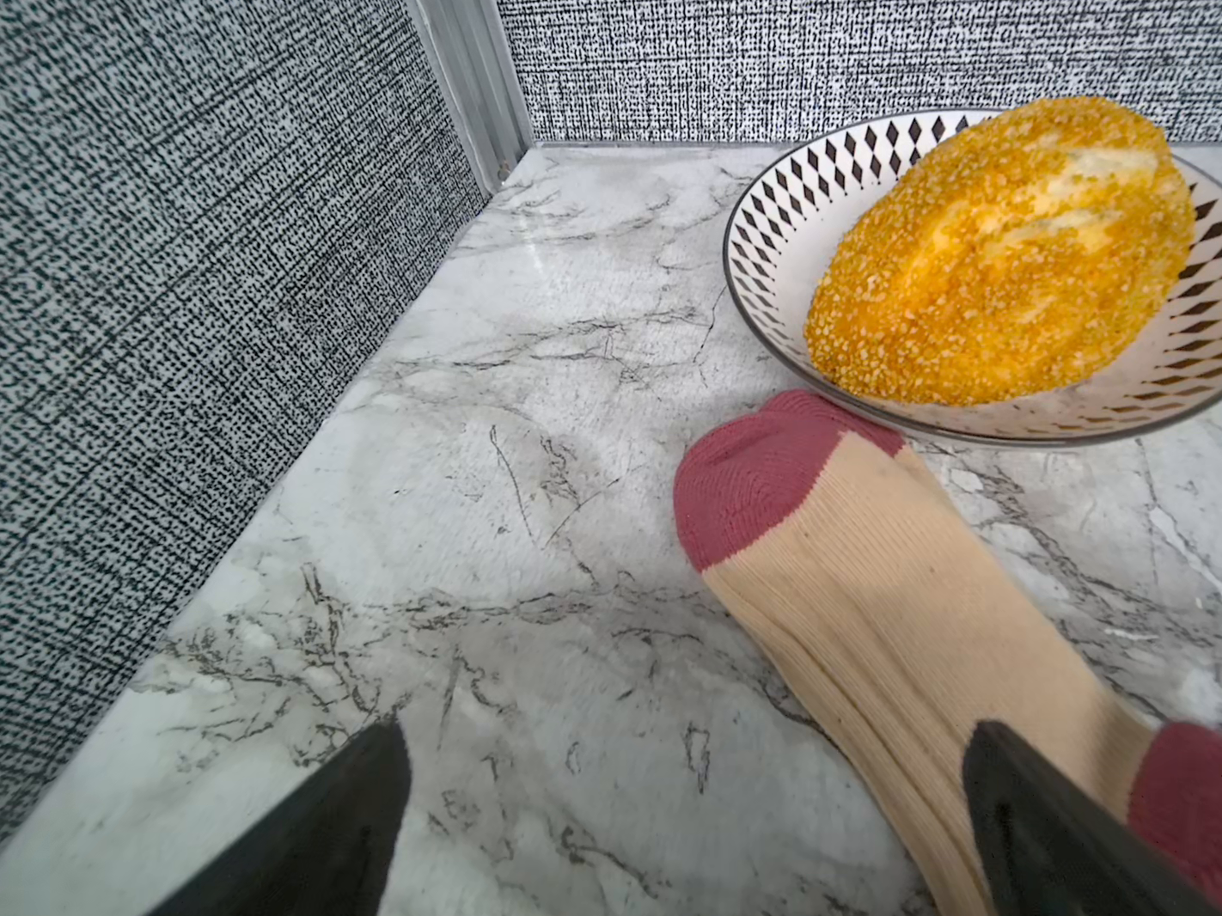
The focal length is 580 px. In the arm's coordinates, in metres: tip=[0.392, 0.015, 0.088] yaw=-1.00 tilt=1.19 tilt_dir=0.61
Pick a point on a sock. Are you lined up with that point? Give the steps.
Sock: pixel (829, 544)
Going straight down, the gripper lands at: (705, 831)
Offset right in the image ≈ 0.041 m
Offset up in the image ≈ 0.060 m
Image right, in the arm's axes = (cos(yaw), sin(yaw)) = (cos(-1.00), sin(-1.00)) = (0.540, -0.841)
Image up, in the arm's axes = (-sin(yaw), cos(yaw)) = (0.841, 0.540)
Move = offset right * image right + offset up * image up = 0.041 * (0.540, -0.841) + 0.060 * (0.841, 0.540) = (0.073, -0.002) m
Goal = tip + move = (0.392, 0.015) + (0.073, -0.002) = (0.465, 0.013) m
Length of the move = sqrt(0.073^2 + (-0.002)^2) = 0.073 m
Lined up (within 0.02 m)? 0.073 >= 0.02, so no
